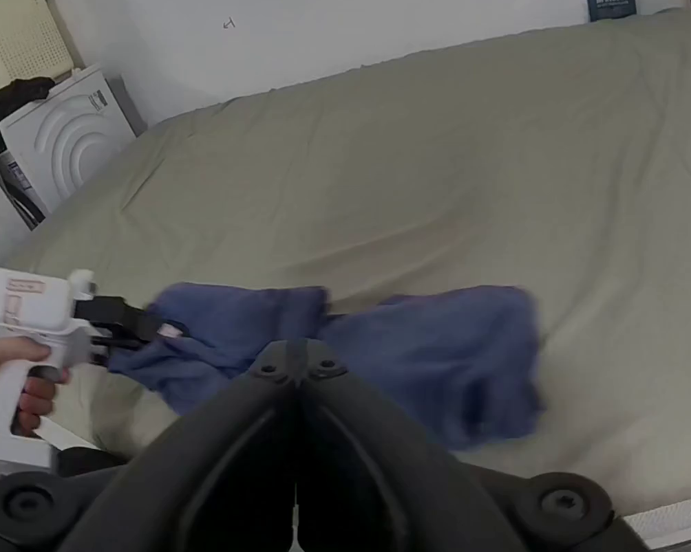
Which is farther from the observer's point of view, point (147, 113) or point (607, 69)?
point (147, 113)

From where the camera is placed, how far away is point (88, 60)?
52.46 inches

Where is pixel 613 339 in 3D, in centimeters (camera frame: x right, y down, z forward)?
(23.6, 6.9, 29.9)

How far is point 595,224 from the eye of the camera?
15.21 inches

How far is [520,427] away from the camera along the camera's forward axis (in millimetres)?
267

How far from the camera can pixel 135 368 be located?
0.361 metres

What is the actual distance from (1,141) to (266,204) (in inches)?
41.64

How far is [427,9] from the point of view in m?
0.990

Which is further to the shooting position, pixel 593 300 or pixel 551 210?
pixel 551 210

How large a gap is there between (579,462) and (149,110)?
72.42 inches

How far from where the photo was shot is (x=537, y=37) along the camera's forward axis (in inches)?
33.24

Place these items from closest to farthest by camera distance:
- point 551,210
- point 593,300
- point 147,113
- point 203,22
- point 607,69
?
1. point 593,300
2. point 551,210
3. point 607,69
4. point 203,22
5. point 147,113

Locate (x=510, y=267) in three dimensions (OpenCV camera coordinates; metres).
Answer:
(0.173, -0.003, 0.395)

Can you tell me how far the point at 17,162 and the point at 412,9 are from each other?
1398 mm

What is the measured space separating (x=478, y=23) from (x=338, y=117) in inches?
24.70

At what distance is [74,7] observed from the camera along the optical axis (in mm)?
1136

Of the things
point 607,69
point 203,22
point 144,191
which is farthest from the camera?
point 203,22

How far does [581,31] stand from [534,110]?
1.651ft

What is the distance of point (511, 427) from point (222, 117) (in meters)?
1.153

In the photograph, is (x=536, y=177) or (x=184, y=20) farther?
(x=184, y=20)

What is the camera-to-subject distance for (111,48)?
4.168 feet

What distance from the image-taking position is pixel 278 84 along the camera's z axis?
127.6 cm

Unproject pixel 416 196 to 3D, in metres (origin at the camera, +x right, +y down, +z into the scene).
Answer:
(0.099, -0.107, 0.529)
